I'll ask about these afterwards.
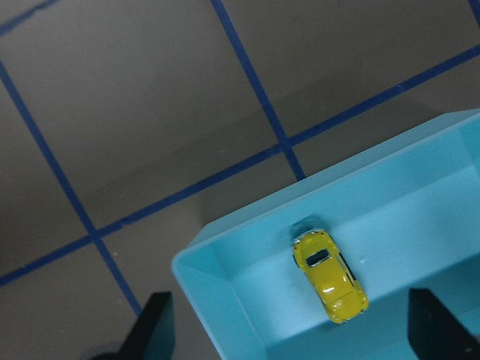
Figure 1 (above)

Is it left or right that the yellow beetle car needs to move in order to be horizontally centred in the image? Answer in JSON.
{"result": "left"}
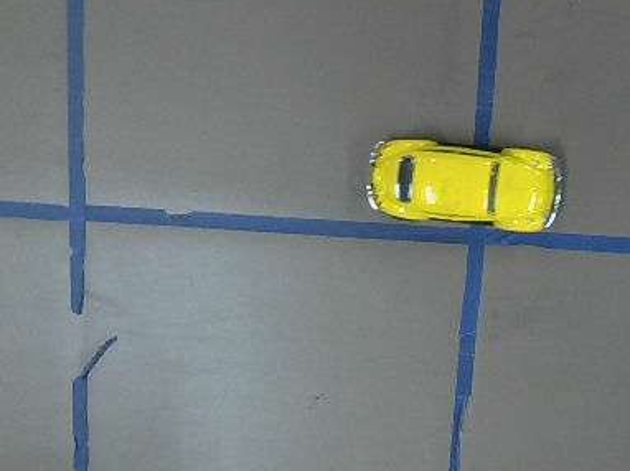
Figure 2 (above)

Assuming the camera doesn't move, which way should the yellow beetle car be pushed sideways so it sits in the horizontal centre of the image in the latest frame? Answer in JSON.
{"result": "left"}
